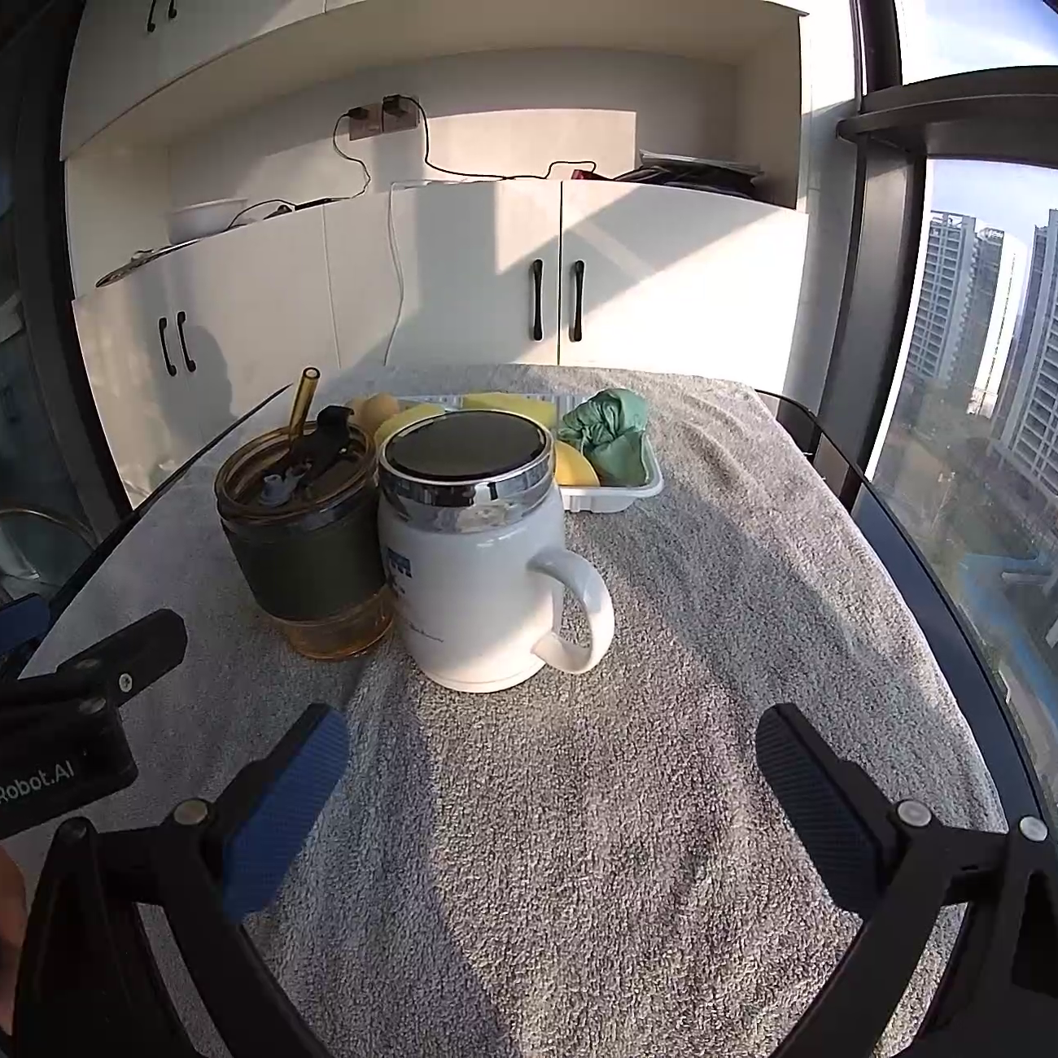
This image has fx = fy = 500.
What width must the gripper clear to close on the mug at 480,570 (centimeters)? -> 8.0 cm
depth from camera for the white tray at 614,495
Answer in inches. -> 13.4 in
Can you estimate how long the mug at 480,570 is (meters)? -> 0.138 m
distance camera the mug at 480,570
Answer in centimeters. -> 19.9 cm
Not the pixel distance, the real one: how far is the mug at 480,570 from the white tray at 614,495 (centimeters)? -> 16.7 cm
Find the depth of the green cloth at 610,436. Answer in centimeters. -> 39.3 cm
